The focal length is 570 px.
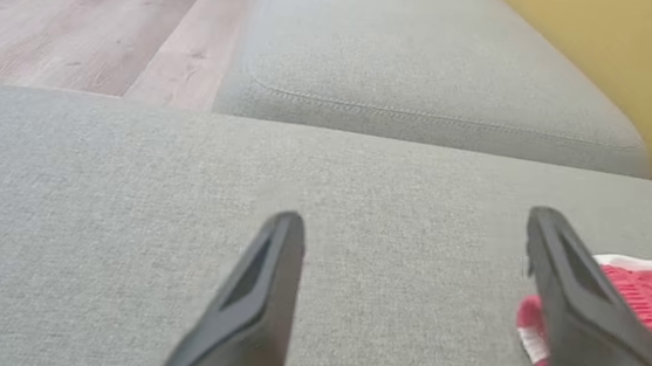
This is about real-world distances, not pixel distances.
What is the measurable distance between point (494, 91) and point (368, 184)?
1.210ft

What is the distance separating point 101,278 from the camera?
0.962ft

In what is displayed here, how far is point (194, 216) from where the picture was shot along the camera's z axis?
0.344 metres

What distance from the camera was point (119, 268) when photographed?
0.989 feet

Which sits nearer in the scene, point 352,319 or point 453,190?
point 352,319

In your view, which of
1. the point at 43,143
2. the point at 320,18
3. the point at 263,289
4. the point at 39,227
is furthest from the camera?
the point at 320,18

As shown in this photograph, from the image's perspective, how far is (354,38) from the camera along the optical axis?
2.497ft

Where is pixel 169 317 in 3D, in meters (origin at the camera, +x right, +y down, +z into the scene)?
(-0.071, 0.062, 0.276)

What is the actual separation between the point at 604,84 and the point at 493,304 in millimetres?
753

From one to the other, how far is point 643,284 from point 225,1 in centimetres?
203.4

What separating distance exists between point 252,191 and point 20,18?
152.6 cm

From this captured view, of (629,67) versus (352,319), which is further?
(629,67)

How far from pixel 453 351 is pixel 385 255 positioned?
7.5cm

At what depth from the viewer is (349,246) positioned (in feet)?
1.098

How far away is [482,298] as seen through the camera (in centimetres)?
30.7

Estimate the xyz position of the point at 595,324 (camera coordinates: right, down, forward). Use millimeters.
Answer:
(36, 19, 73)

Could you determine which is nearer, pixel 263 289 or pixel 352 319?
pixel 263 289

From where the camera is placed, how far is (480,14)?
1.014m

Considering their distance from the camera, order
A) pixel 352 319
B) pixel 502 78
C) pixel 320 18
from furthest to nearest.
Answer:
pixel 320 18
pixel 502 78
pixel 352 319

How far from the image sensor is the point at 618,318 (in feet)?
0.240

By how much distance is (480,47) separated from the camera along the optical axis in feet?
2.665

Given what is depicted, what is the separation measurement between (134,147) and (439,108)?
369 mm

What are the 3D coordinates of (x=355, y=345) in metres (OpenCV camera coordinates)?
(0.014, 0.077, 0.272)
